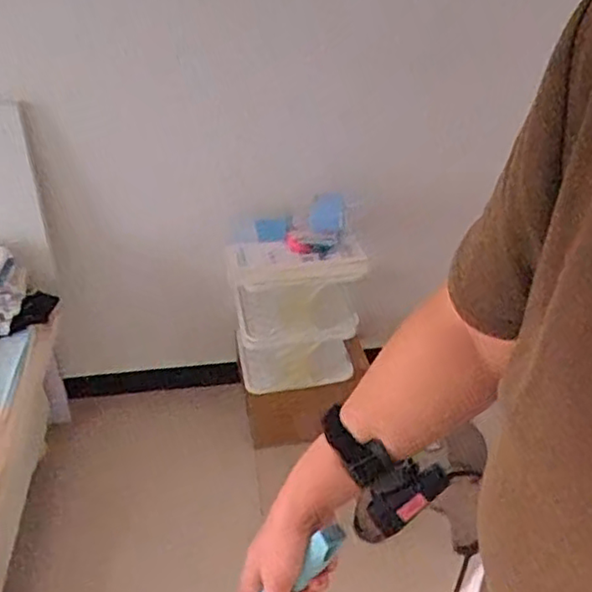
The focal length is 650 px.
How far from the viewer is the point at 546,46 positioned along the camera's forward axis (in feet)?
4.765

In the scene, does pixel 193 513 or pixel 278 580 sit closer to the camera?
pixel 278 580

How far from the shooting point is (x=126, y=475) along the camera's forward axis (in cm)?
158.5

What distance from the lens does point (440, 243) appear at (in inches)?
58.77

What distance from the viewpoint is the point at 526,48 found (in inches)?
55.84

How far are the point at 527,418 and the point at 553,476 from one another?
0.082ft

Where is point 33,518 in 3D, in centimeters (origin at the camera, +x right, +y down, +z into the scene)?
(-58.5, 49.6, 145.5)

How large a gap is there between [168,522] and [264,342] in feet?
1.707

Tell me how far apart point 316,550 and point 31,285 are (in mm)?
1128

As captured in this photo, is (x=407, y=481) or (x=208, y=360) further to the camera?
(x=208, y=360)

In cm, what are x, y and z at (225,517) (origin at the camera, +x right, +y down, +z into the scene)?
(-17.5, 55.3, 163.0)

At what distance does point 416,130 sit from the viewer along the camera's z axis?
147.4 centimetres

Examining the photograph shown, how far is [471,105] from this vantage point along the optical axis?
1.478m

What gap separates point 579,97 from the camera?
245 millimetres

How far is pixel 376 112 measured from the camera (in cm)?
134.3

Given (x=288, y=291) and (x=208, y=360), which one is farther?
(x=208, y=360)

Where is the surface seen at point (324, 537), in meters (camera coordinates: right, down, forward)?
(0.023, 0.191, 0.518)

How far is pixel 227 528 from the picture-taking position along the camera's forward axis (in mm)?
1632

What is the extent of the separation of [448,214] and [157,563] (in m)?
1.053

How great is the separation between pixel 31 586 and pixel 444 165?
131.1 centimetres

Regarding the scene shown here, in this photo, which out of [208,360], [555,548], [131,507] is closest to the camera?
[555,548]

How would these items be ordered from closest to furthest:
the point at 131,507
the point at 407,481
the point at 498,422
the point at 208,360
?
the point at 498,422
the point at 407,481
the point at 131,507
the point at 208,360

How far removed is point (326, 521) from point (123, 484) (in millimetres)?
1152
